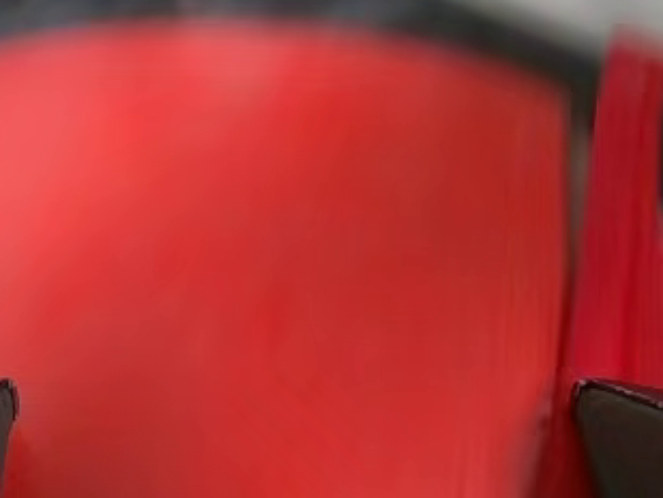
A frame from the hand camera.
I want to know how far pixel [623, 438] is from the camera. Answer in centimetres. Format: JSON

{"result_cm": 9.4}

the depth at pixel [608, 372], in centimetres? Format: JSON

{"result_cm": 11.5}

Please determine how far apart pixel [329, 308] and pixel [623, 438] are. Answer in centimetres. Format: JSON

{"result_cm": 4.4}

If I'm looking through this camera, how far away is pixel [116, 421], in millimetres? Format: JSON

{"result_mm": 107}

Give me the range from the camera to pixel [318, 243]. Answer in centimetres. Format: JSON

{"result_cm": 13.1}

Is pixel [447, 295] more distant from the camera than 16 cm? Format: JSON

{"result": false}

